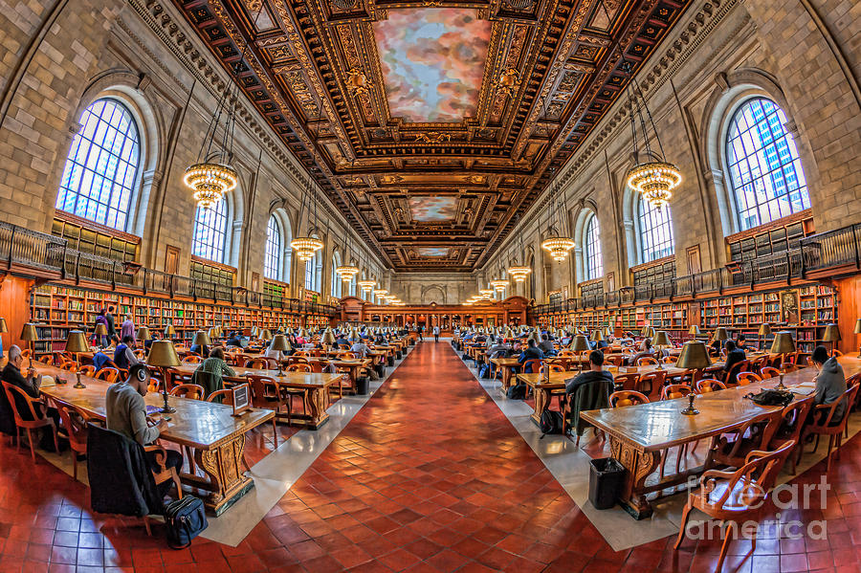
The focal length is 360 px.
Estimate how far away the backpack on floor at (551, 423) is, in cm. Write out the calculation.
Edge pixels: (549, 409), (549, 434)
Real size ~ 30.7 cm
Apparent size = 434 - 409 = 25 px
Depth = focal length * real size / apparent size = 360 * 30.7 / 25 = 442.1 cm
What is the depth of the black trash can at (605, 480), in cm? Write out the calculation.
Edge pixels: (607, 457), (607, 509)
Real size ~ 37.7 cm
Apparent size = 509 - 457 = 52 px
Depth = focal length * real size / apparent size = 360 * 37.7 / 52 = 261.0 cm
